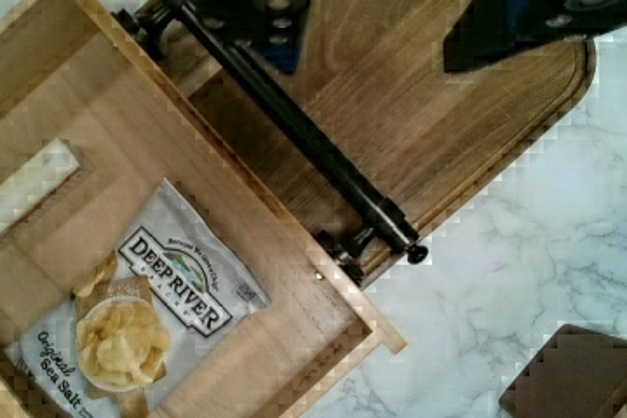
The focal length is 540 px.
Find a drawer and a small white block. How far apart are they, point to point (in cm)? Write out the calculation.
Drawer: pixel (255, 262), depth ≈ 43.7 cm
Small white block: pixel (14, 197), depth ≈ 42.5 cm
Offset across the image ≈ 19.6 cm
Depth offset = 43.7 - 42.5 = 1.2 cm
Straight-line distance = sqrt(offset across the image^2 + depth offset^2) = sqrt(19.6^2 + 1.2^2) = 19.6 cm
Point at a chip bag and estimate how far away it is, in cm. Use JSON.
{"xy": [141, 321], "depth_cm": 40.4}
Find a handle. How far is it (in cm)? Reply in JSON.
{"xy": [298, 131], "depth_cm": 38.6}
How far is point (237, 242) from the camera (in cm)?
44.0
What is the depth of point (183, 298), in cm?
40.5
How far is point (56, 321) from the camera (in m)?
0.417
